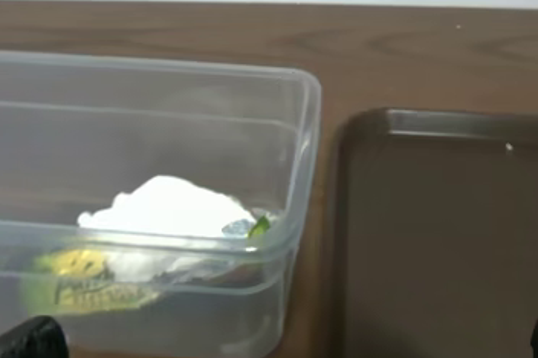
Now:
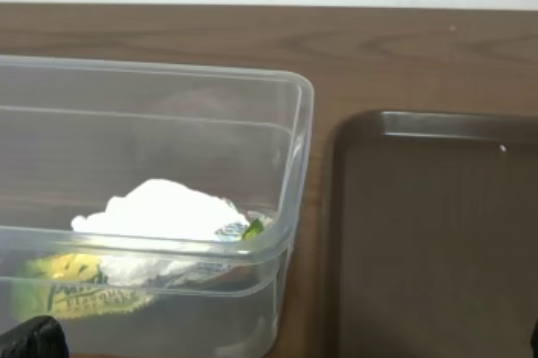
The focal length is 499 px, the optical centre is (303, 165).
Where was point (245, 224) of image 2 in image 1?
[251, 221]
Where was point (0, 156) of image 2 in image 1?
[6, 152]
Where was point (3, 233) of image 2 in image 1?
[10, 228]
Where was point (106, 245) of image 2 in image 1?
[112, 241]
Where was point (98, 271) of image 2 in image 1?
[104, 268]
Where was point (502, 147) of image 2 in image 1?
[508, 146]
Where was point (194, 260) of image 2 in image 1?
[200, 257]
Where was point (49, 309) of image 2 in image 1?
[56, 305]
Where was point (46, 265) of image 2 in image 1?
[53, 261]
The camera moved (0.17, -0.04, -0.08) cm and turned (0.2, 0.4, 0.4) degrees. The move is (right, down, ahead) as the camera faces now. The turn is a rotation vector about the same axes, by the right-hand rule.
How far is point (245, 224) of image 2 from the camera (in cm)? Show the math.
Match in image 1: (251, 221)
Lens distortion: small
Corrected for the turn = (251, 221) rotated by (-0.2, -0.4, -0.4) degrees = (248, 223)
Parallax in x = 248 - 245 = 3 px, too small to triangulate
Estimated depth ≈ 27.5 cm
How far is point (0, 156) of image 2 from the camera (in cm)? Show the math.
Match in image 1: (6, 152)
Lens distortion: small
Corrected for the turn = (6, 152) rotated by (-0.2, -0.4, -0.4) degrees = (1, 156)
Parallax in x = 1 - 0 = 1 px, too small to triangulate
Estimated depth ≈ 33.9 cm
